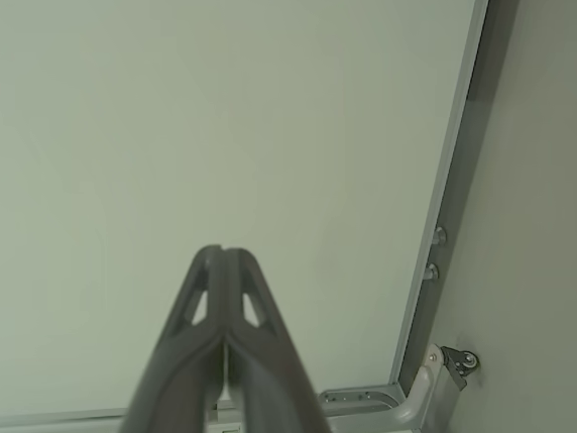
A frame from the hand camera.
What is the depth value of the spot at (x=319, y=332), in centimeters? About 103.3 cm.
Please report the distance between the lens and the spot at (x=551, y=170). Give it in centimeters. About 74.3 cm.
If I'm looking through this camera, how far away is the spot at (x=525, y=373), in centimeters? Depth: 82.5 cm.
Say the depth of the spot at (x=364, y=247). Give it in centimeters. 94.4 cm from the camera.
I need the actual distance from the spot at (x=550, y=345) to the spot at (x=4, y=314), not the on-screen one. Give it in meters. approx 0.904 m
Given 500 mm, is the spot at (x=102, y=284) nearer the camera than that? No.
